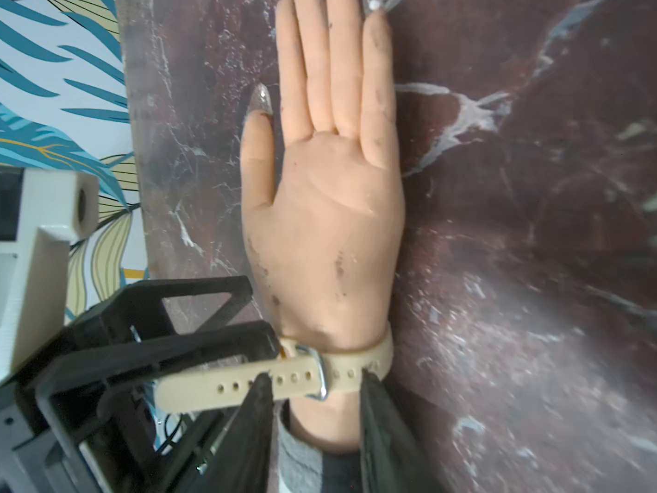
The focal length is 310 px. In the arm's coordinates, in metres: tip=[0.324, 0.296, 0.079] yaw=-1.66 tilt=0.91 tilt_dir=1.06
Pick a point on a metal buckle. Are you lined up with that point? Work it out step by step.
Metal buckle: pixel (323, 377)
Where the gripper would land, going straight down: (431, 320)
Error right in the picture ≈ -0.016 m
Error up in the picture ≈ -0.012 m
Picture right, in the arm's axes = (cos(yaw), sin(yaw)) = (cos(-1.66), sin(-1.66)) = (-0.089, -0.996)
Picture up, in the arm's axes = (-sin(yaw), cos(yaw)) = (0.996, -0.089)
Move = error right × picture right + error up × picture up = -0.016 × (-0.089, -0.996) + (-0.012) × (0.996, -0.089) = (-0.011, 0.017) m
New position = tip + move = (0.324, 0.296) + (-0.011, 0.017) = (0.313, 0.313) m
Distance to move = √((-0.011)² + 0.017²) = 0.02025 m
Lined up (within 0.02 m)? 0.02025 ≥ 0.02, so no
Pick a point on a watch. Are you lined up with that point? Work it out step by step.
Watch: pixel (350, 363)
Where the gripper would land, going straight down: (431, 320)
Error right in the picture ≈ -0.012 m
Error up in the picture ≈ -0.010 m
Picture right, in the arm's axes = (cos(yaw), sin(yaw)) = (cos(-1.66), sin(-1.66)) = (-0.089, -0.996)
Picture up, in the arm's axes = (-sin(yaw), cos(yaw)) = (0.996, -0.089)
Move = error right × picture right + error up × picture up = -0.012 × (-0.089, -0.996) + (-0.010) × (0.996, -0.089) = (-0.009, 0.013) m
New position = tip + move = (0.324, 0.296) + (-0.009, 0.013) = (0.315, 0.309) m
Distance to move = √((-0.009)² + 0.013²) = 0.016 m
Lined up (within 0.02 m)? 0.016 < 0.02, so yes
